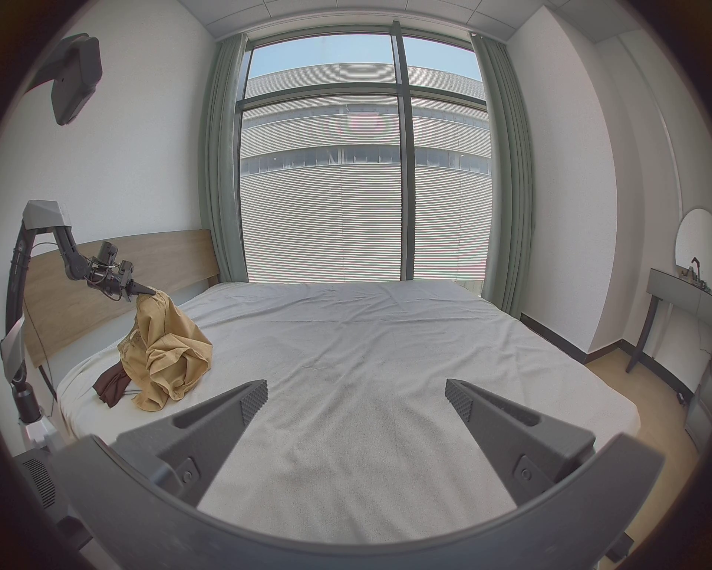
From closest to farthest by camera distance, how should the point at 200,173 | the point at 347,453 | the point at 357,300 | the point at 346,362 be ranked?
the point at 347,453
the point at 346,362
the point at 357,300
the point at 200,173

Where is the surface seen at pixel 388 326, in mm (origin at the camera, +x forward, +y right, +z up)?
(774, 132, -165)

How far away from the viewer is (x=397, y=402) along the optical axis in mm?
400

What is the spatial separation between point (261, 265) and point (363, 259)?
0.872 m

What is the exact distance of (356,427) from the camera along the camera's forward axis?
34.4cm

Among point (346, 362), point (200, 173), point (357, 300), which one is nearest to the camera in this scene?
point (346, 362)

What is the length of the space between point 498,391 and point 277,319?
86.6 cm

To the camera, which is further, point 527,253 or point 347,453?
point 527,253

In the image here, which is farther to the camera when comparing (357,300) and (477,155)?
(477,155)

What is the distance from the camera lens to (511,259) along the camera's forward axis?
1.296 m

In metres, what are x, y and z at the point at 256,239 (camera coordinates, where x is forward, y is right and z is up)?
(1.498, -0.848, 0.388)

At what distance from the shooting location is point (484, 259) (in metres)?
1.439

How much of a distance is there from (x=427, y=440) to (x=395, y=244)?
4.630 feet

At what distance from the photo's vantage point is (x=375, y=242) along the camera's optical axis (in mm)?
1535

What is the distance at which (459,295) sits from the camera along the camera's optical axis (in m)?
1.107

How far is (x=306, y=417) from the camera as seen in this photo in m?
0.371

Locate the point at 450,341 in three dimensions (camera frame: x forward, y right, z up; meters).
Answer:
(0.635, 0.339, -0.202)

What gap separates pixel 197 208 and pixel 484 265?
2.466m

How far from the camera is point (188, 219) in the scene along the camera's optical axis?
115.8 cm

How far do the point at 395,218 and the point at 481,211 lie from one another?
72.6 cm

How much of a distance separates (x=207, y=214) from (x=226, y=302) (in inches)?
33.98

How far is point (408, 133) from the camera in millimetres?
1196

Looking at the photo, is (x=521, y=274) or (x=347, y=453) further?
(x=521, y=274)
